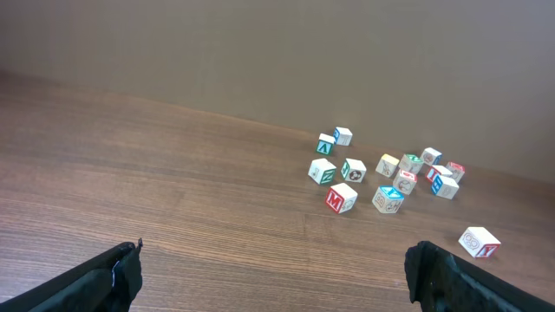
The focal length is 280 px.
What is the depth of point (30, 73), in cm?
57.1
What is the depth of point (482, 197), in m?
0.559
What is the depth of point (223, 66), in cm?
56.7
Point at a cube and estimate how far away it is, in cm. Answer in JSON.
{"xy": [479, 242], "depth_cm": 38.4}
